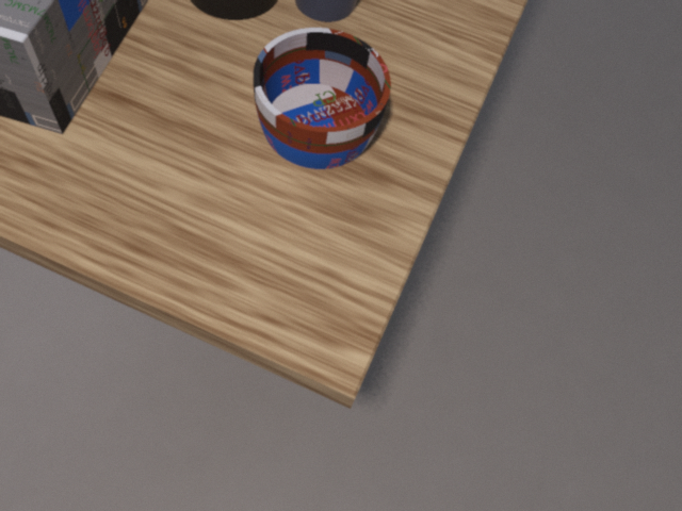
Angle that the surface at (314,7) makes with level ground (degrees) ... 84
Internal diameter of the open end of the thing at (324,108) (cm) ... 10
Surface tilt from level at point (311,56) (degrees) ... 84
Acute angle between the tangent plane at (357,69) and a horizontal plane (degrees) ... 84
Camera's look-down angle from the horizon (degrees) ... 61
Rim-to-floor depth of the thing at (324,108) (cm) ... 5
